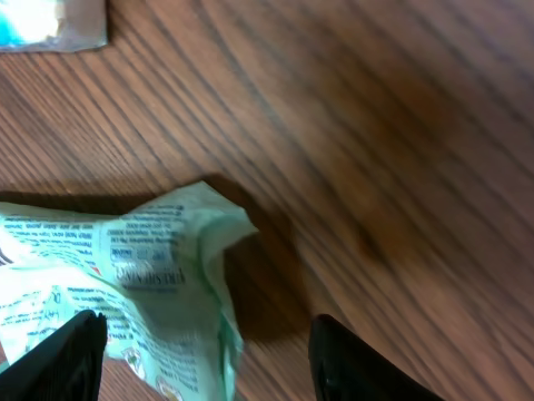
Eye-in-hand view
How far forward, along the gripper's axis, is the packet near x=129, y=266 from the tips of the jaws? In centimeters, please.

Roughly 1.6 centimeters ahead of the tips.

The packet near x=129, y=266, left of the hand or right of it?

I'm going with left.

